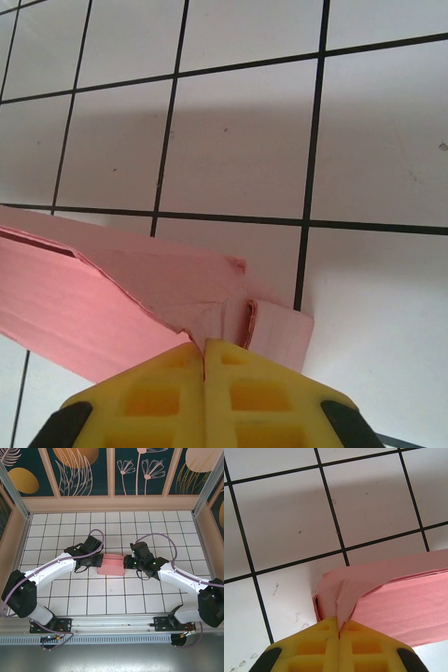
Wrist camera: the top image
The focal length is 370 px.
The remaining forward travel before the fingers are even with the paper box at column 64, row 308 is 2 inches.
